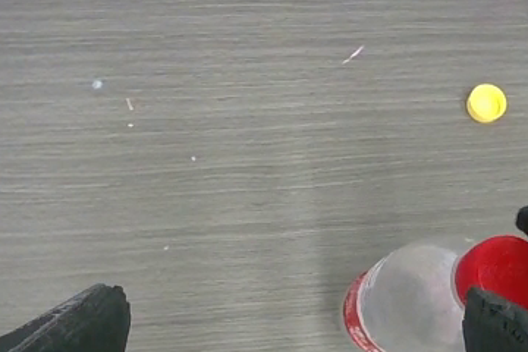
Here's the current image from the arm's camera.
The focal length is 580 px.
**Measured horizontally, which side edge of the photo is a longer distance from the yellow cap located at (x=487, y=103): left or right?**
left

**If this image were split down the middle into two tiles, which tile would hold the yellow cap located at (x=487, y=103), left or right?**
right

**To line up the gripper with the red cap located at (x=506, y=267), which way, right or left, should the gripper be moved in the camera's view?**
right

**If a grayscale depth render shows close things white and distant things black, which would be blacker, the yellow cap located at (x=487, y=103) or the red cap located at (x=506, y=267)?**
the yellow cap

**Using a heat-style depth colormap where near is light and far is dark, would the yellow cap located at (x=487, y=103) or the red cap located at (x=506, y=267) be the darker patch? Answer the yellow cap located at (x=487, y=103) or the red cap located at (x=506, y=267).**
the yellow cap

